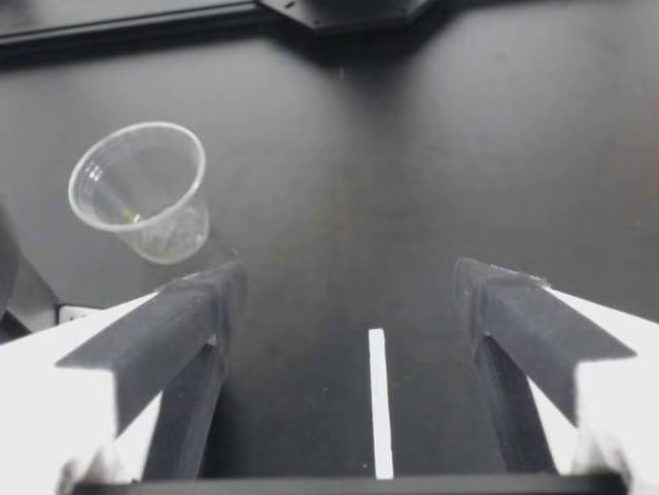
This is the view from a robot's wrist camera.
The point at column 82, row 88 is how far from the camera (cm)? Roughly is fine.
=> ~61 cm
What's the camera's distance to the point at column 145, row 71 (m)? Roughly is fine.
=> ~0.61 m
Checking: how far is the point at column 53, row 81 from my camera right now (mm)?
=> ~620 mm
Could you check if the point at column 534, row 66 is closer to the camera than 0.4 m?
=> No
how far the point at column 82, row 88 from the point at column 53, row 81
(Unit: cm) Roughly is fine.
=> ~4 cm
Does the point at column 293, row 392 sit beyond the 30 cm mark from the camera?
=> Yes
